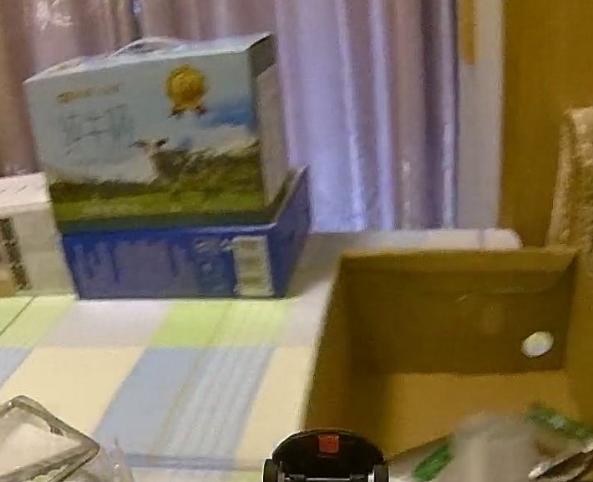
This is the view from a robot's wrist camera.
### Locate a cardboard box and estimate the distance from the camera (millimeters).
(444, 310), 534 mm

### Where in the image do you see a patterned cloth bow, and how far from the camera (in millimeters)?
There isn't a patterned cloth bow in this view.

